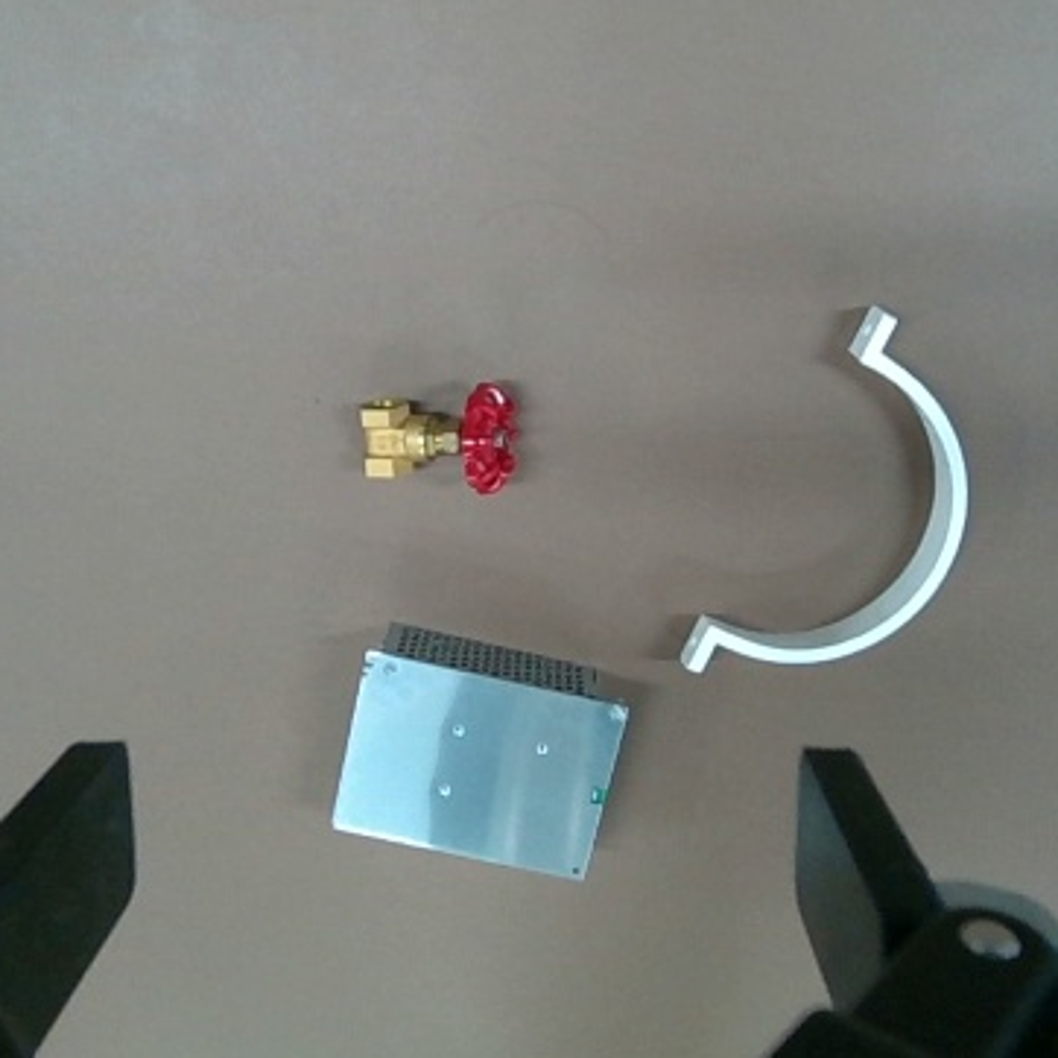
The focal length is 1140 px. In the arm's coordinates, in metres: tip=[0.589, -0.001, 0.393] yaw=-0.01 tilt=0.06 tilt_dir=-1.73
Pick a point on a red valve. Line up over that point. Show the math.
Red valve: at (489, 419)
Going straight down, the gripper lands at: (522, 387)
Offset right in the image ≈ -0.014 m
Offset up in the image ≈ -0.008 m
Image right, in the arm's axes = (cos(yaw), sin(yaw)) = (cos(-0.01), sin(-0.01)) = (1.000, -0.010)
Image up, in the arm's axes = (-sin(yaw), cos(yaw)) = (0.010, 1.000)
Move = offset right × image right + offset up × image up = -0.014 × (1.000, -0.010) + (-0.008) × (0.010, 1.000) = (-0.014, -0.008) m
Target = tip + move = (0.589, -0.001) + (-0.014, -0.008) = (0.575, -0.009) m
Distance to move = √((-0.014)² + (-0.008)²) = 0.016 m
Lined up before moving (within 0.02 m)? 0.016 < 0.02, so yes
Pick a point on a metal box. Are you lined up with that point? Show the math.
Metal box: at (483, 746)
Going straight down, the gripper lands at: (522, 387)
Offset right in the image ≈ -0.020 m
Offset up in the image ≈ -0.173 m
Image right, in the arm's axes = (cos(yaw), sin(yaw)) = (cos(-0.01), sin(-0.01)) = (1.000, -0.010)
Image up, in the arm's axes = (-sin(yaw), cos(yaw)) = (0.010, 1.000)
Move = offset right × image right + offset up × image up = -0.020 × (1.000, -0.010) + (-0.173) × (0.010, 1.000) = (-0.022, -0.173) m
Target = tip + move = (0.589, -0.001) + (-0.022, -0.173) = (0.567, -0.174) m
Distance to move = √((-0.022)² + (-0.173)²) = 0.174 m
Lined up (within 0.02 m)? 0.174 ≥ 0.02, so no
